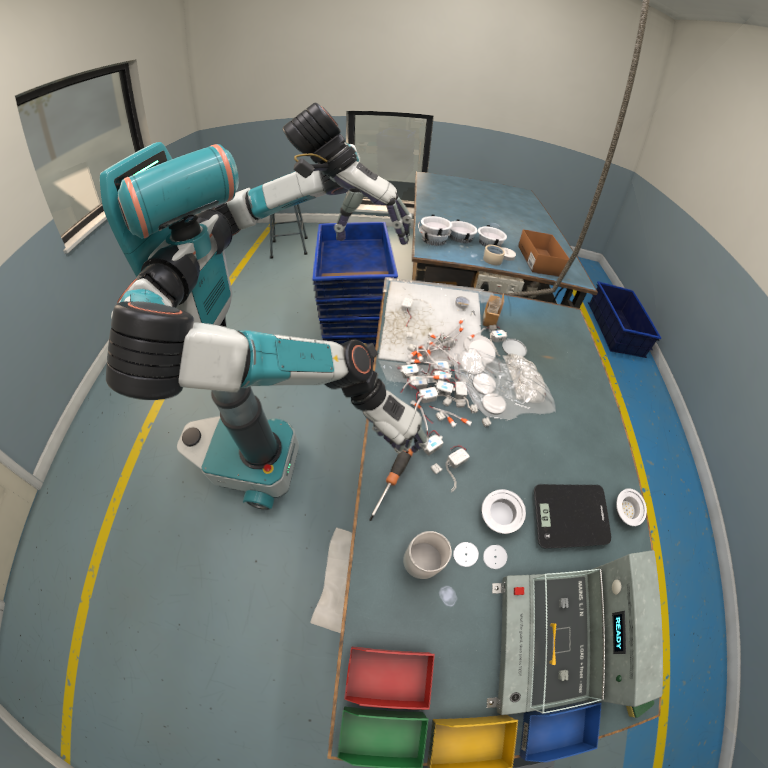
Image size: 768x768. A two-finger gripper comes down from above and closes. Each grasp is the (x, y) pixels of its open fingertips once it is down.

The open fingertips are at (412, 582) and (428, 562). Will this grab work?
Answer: Yes

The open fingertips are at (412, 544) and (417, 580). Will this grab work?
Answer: Yes

